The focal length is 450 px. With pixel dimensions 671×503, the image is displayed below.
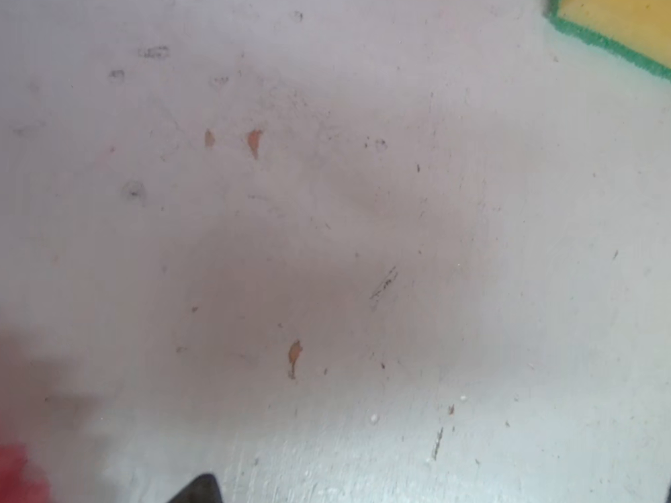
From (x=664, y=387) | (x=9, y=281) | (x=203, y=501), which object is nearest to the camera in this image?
(x=203, y=501)

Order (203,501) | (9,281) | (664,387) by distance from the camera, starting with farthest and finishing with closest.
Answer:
1. (664,387)
2. (9,281)
3. (203,501)

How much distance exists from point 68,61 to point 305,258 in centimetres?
8.1

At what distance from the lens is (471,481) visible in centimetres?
15.3

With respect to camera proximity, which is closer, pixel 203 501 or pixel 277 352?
pixel 203 501

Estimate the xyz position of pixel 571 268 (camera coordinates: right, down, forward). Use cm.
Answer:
(9.2, 0.6, 16.0)

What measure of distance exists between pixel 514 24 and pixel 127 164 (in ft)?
0.45

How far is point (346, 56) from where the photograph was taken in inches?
6.01

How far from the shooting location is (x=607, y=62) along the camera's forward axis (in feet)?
0.54

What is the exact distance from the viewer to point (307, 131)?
15.1cm

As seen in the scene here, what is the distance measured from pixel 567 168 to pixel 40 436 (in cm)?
18.3

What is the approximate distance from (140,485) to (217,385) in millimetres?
31

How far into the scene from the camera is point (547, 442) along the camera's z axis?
0.16m

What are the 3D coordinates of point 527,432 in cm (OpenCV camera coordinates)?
(7.1, 6.3, 15.6)

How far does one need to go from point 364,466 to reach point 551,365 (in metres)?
0.08

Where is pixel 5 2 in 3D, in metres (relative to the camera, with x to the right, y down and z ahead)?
(-0.084, -0.062, 0.144)

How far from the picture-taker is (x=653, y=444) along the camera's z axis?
162 millimetres

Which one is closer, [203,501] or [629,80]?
[203,501]

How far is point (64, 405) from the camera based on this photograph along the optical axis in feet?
0.47

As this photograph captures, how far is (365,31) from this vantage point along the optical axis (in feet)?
0.50

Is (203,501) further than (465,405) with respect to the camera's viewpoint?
No

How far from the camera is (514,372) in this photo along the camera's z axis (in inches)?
6.14

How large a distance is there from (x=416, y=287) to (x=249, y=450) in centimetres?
6.9
